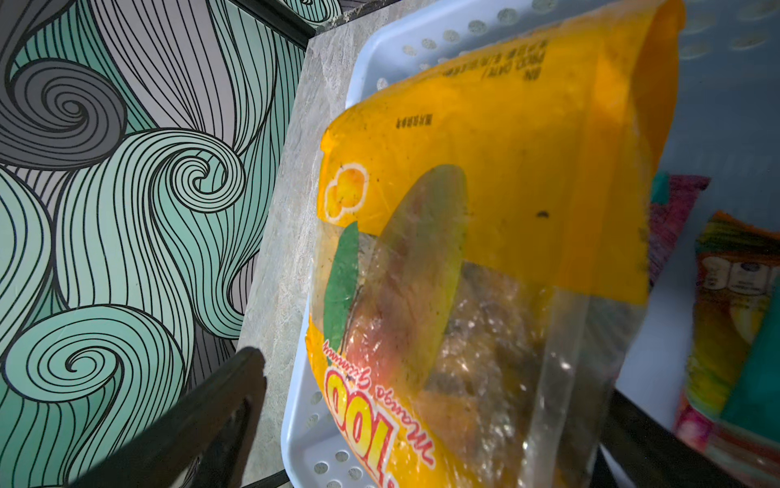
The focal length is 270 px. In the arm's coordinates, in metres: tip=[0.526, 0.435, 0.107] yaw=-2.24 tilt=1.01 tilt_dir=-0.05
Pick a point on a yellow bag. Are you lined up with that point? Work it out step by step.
Yellow bag: pixel (486, 175)
Spot straight below the gripper: (394, 397)
Gap right in the picture ≈ 0.044 m
Gap up in the picture ≈ 0.060 m
Picture right, in the arm's axes = (cos(yaw), sin(yaw)) = (cos(-2.24), sin(-2.24)) = (-0.620, -0.784)
Picture up, in the arm's axes = (-sin(yaw), cos(yaw)) = (0.784, -0.620)
Move = gap right × picture right + gap up × picture up = 0.044 × (-0.620, -0.784) + 0.060 × (0.784, -0.620) = (0.020, -0.072) m
New position = tip + move = (0.526, 0.435) + (0.020, -0.072) = (0.546, 0.363) m
Length of the move = √(0.020² + (-0.072)²) = 0.075 m
Lined up (within 0.02 m)? 0.075 ≥ 0.02, so no
